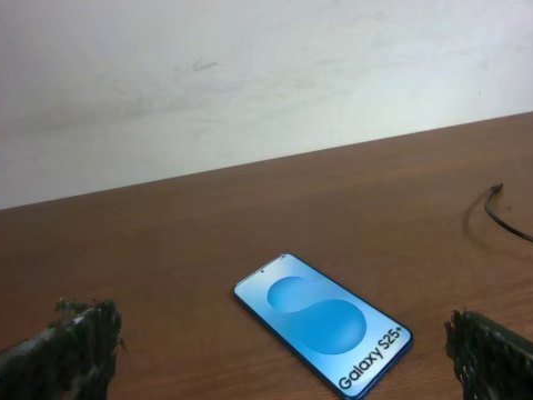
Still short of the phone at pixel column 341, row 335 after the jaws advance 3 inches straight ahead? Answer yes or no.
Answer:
Yes
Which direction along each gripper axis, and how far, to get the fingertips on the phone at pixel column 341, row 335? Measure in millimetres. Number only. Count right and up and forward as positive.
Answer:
[40, -151, 140]
